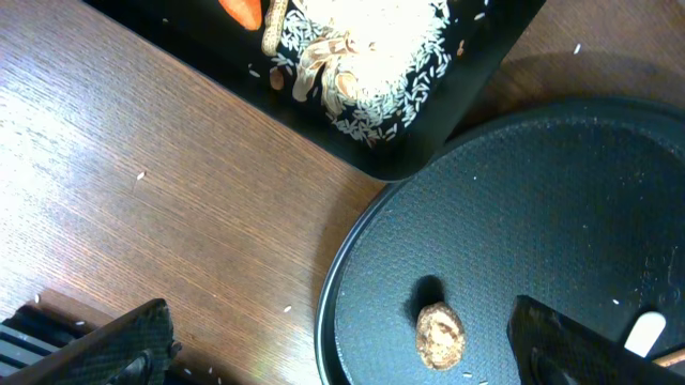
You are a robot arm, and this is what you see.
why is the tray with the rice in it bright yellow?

it isn't yellow, the tray holding the rice is black.

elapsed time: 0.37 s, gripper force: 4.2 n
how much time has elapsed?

0.37 s

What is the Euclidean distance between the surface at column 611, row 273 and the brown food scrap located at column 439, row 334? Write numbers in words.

Fifteen centimetres

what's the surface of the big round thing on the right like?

it's dark with a fine, pebbly texture.

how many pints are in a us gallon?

8 pints

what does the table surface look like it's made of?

it looks like wood, or something with a wood-grain finish.

